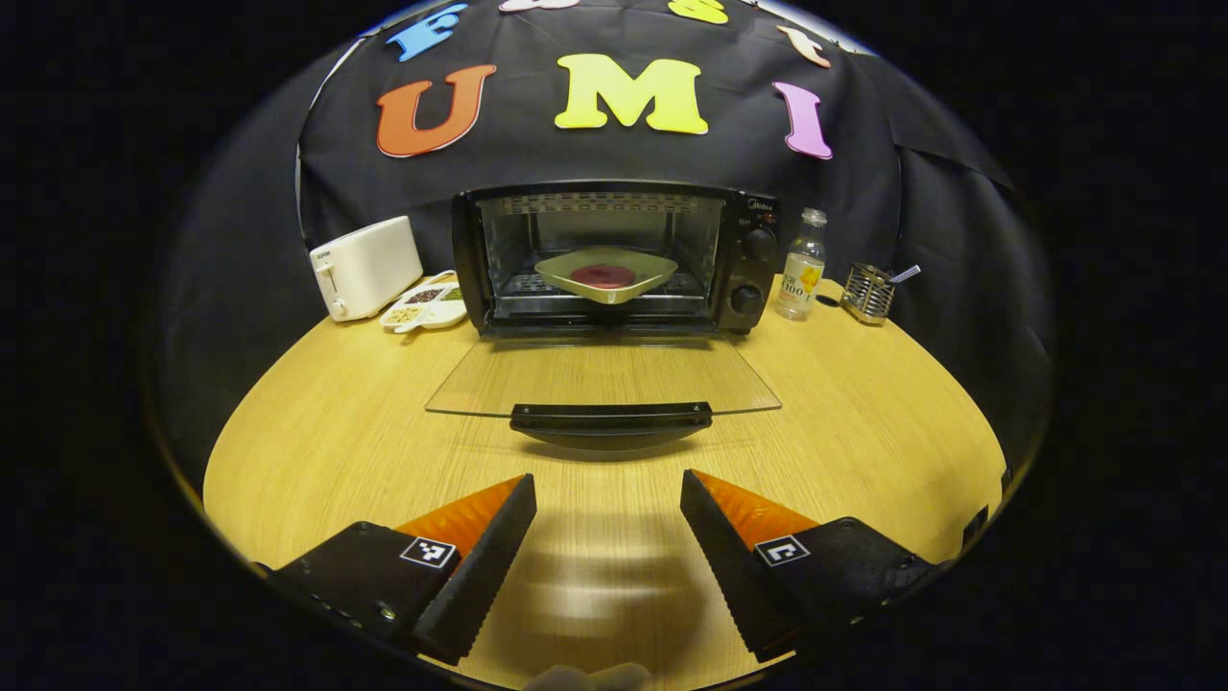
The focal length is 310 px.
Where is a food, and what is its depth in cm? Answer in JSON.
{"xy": [599, 274], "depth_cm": 33.9}
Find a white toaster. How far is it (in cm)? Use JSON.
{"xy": [368, 265], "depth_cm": 33.2}
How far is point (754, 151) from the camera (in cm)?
49.4
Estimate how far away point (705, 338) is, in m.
0.337
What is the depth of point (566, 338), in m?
0.331
